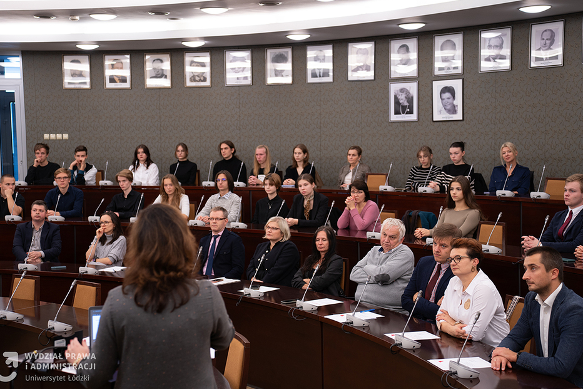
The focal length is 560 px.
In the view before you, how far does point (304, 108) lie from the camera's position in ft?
29.1

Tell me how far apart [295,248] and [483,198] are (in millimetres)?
2616

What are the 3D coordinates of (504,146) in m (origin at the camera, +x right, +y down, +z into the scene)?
(2.49, -0.56, 6.64)

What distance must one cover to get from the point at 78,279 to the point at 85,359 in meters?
3.24

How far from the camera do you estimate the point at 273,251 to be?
4.60 metres

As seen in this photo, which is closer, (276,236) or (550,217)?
(276,236)

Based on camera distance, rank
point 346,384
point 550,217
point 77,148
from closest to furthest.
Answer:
point 346,384
point 550,217
point 77,148

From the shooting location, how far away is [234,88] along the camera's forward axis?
9161mm

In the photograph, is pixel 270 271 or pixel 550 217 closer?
pixel 270 271

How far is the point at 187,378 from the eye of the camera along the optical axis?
166 cm

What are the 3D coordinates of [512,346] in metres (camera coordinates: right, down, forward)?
(1.04, 0.71, 2.67)

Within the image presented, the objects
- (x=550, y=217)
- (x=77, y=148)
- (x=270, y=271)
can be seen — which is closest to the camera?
(x=270, y=271)

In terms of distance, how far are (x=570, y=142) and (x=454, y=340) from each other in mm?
5161

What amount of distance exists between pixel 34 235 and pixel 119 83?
4.36 metres

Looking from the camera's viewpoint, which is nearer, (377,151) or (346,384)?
(346,384)

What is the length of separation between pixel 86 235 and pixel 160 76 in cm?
363

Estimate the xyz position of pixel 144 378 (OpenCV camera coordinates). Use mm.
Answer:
(-426, 532, 1626)

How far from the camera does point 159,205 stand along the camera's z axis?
170cm

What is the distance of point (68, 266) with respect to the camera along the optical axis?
4941 mm

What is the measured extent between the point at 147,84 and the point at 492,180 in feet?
18.7

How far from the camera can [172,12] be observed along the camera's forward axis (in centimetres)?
720

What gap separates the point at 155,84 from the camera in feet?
30.7

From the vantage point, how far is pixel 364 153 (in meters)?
8.58
